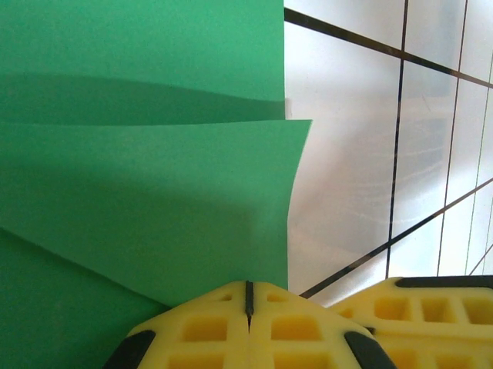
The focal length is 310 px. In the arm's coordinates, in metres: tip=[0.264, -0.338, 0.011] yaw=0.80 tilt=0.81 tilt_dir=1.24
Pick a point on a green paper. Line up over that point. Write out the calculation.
Green paper: at (173, 211)
Spot straight below the gripper: (242, 293)
Gap right in the picture: about -0.025 m
Gap up in the picture: about 0.031 m
Picture right, in the arm's axes = (cos(yaw), sin(yaw)) = (cos(0.80), sin(0.80)) = (0.697, 0.717)
Picture up, in the arm's axes = (-sin(yaw), cos(yaw)) = (-0.717, 0.697)
Move = gap right * picture right + gap up * picture up = -0.025 * (0.697, 0.717) + 0.031 * (-0.717, 0.697) = (-0.040, 0.004) m
Goal = tip + move = (0.264, -0.338) + (-0.040, 0.004) = (0.224, -0.334) m
Distance to move = sqrt((-0.040)^2 + 0.004^2) = 0.040 m
Lined up already (within 0.02 m)? 0.040 >= 0.02, so no
